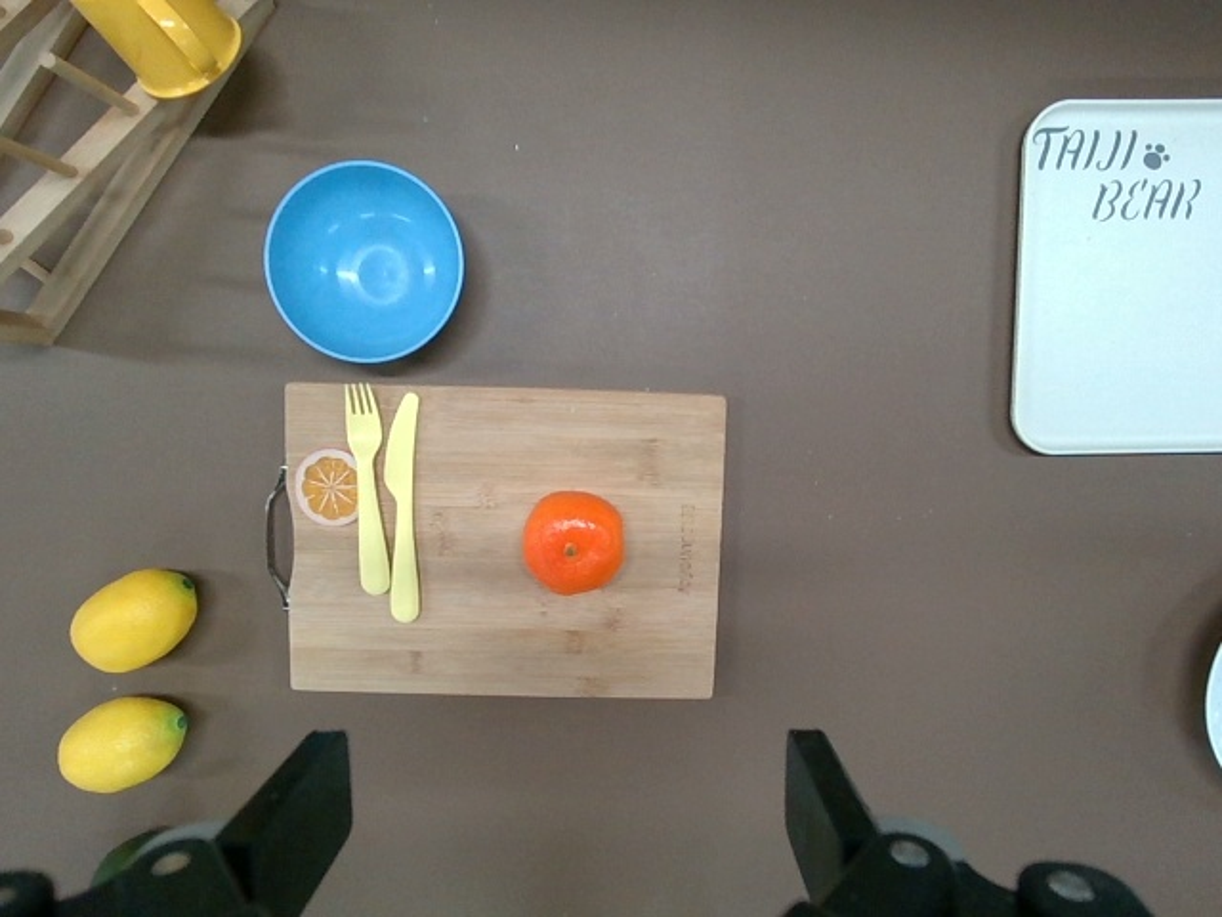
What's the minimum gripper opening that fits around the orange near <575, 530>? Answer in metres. Roughly 0.069 metres.
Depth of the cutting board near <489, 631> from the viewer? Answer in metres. 0.573 metres.
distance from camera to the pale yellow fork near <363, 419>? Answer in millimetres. Approximately 548 millimetres.
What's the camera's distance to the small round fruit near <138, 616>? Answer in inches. 20.7 inches from the camera.
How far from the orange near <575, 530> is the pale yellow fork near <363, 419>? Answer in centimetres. Around 18.2 centimetres.
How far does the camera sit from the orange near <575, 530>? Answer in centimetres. Roughly 51.0 centimetres from the viewpoint.
